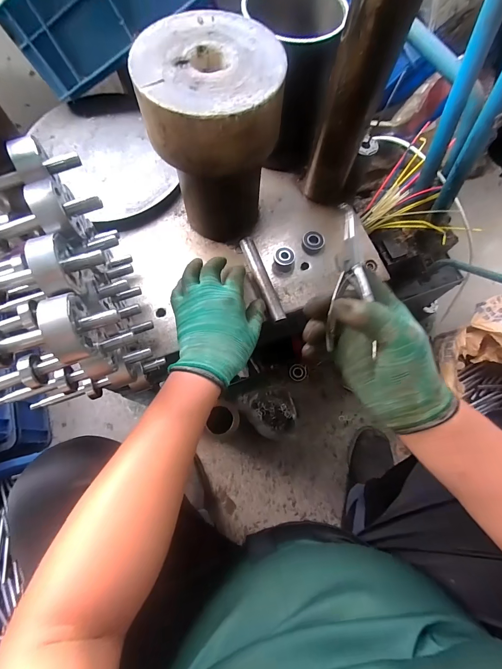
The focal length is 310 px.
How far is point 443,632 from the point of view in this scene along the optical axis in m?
0.260

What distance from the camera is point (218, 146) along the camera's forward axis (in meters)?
0.302

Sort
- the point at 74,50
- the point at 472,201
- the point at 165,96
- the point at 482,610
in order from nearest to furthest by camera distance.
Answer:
the point at 165,96
the point at 482,610
the point at 74,50
the point at 472,201

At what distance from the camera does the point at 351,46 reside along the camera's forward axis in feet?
1.056

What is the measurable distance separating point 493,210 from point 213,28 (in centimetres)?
120.6

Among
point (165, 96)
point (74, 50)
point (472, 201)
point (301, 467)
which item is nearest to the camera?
point (165, 96)

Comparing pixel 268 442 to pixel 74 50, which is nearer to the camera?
pixel 74 50

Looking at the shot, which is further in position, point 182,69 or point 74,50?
point 74,50

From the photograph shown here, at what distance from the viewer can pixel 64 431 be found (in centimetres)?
80.3

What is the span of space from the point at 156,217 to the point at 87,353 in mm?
326

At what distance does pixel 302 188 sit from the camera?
0.527 m

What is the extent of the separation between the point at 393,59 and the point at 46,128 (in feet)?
1.714

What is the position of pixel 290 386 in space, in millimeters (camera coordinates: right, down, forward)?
(107, 141, 853)

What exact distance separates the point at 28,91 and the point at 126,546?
3.168 feet

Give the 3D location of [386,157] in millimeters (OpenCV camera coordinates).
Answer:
(301, -393, 694)

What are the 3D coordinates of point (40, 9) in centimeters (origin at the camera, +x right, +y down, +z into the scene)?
(-28.9, -44.7, 43.1)

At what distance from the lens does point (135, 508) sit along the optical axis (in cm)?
29.7

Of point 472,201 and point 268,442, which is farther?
point 472,201

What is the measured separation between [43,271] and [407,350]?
0.288 metres

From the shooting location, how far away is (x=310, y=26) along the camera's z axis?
422mm

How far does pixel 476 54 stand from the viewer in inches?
15.48

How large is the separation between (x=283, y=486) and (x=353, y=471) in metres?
0.178

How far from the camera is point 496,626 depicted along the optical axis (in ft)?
1.093
